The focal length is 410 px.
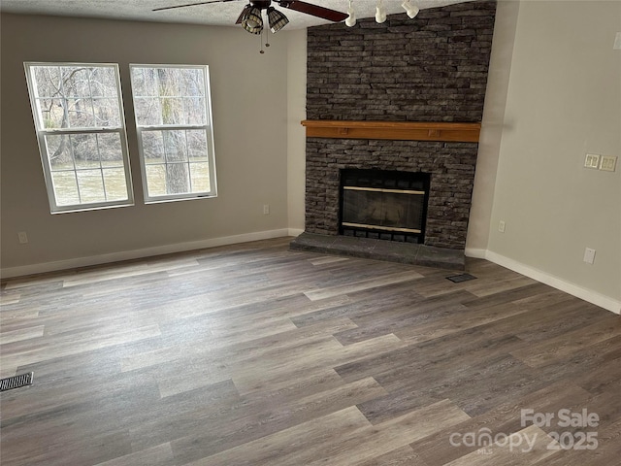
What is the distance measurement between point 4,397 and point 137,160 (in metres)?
2.51

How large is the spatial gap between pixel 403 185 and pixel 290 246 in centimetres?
143

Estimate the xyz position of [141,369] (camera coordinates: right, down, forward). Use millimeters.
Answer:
(-1064, 857, 2553)

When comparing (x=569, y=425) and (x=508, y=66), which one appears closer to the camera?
(x=569, y=425)

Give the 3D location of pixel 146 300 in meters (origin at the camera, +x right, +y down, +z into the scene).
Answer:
(-1.39, 0.57, 3.44)

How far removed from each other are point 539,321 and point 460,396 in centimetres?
123

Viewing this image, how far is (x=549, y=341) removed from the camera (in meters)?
2.87

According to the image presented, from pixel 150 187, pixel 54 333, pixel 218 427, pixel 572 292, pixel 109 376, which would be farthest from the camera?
pixel 150 187

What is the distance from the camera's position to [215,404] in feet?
7.41

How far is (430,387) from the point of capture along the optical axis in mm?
2395

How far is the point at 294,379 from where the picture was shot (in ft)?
8.10

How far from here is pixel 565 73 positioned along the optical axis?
11.2ft

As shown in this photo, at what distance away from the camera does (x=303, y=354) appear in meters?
2.71

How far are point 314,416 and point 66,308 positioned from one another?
234 centimetres

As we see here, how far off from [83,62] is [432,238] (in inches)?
153

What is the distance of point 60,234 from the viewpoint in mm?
4004

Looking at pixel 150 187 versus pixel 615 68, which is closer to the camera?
pixel 615 68

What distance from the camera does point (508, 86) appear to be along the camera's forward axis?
153 inches

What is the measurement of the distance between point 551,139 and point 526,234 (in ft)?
2.99

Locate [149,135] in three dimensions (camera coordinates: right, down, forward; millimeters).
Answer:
(-1670, -1014, 4223)

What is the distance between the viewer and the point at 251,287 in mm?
3682

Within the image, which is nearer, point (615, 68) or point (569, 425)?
point (569, 425)

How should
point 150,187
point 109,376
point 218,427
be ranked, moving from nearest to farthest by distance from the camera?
1. point 218,427
2. point 109,376
3. point 150,187
